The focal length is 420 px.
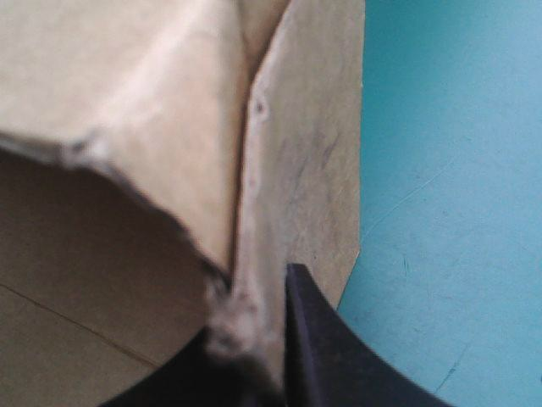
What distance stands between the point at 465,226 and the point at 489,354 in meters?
0.06

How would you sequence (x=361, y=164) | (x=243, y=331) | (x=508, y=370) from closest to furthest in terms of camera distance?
(x=243, y=331) < (x=508, y=370) < (x=361, y=164)

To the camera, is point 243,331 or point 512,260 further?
point 512,260

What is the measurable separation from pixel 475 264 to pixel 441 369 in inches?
2.16

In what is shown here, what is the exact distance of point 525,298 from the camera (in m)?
0.20

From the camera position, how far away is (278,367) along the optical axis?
8.3 cm

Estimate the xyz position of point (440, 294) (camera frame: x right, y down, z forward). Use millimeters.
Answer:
(86, 56, 212)

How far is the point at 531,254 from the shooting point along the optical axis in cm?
21.1

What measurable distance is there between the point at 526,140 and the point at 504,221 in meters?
0.06

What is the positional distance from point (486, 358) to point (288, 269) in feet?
0.45

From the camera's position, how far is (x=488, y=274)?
211mm

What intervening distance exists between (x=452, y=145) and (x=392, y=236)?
69mm

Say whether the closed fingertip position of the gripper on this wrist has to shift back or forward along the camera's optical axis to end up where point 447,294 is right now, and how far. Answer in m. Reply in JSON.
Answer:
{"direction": "forward", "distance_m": 0.089}

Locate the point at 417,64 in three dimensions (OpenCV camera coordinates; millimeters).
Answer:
(103, -82, 292)

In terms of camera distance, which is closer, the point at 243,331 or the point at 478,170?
the point at 243,331

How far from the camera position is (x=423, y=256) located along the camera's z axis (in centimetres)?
22.4

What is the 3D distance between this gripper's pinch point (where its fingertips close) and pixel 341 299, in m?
0.11

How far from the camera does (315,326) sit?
85mm

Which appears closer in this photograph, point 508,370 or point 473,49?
point 508,370

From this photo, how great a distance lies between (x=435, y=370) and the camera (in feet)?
0.64

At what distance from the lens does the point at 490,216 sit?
0.23 meters

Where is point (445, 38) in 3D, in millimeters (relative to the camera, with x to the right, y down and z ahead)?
(124, -102, 298)

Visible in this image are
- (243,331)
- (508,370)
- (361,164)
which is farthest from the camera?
(361,164)

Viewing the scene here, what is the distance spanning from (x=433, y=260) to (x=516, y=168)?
0.07m

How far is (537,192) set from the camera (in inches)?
8.89

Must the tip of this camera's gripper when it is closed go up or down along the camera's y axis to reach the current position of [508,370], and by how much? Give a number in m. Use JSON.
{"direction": "down", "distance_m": 0.051}

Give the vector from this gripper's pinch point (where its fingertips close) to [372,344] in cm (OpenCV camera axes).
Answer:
(4.9, 4.7, 8.6)
